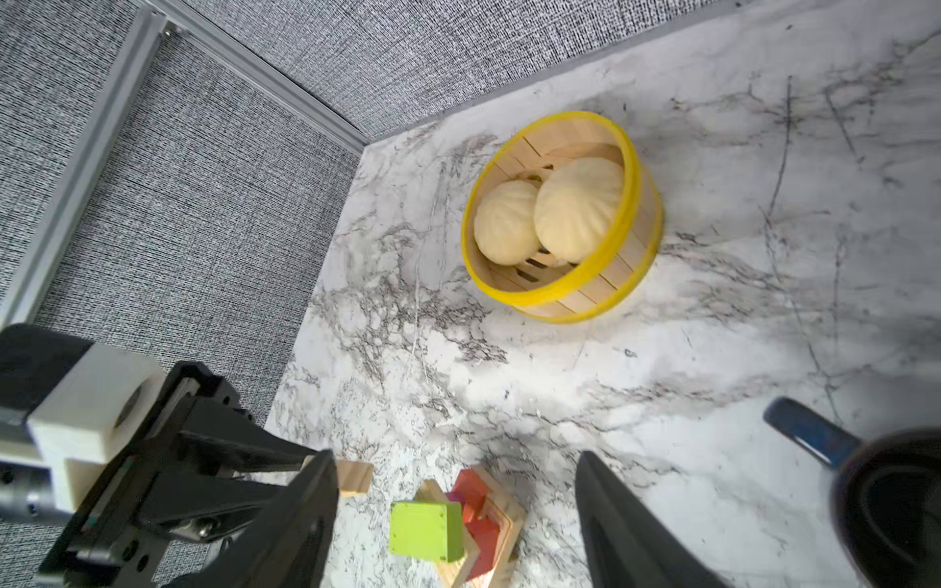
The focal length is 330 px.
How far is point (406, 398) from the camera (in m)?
0.411
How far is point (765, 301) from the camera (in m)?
0.206
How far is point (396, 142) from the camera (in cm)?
65.5
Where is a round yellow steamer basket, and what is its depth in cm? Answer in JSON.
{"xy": [566, 292], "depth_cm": 23.9}
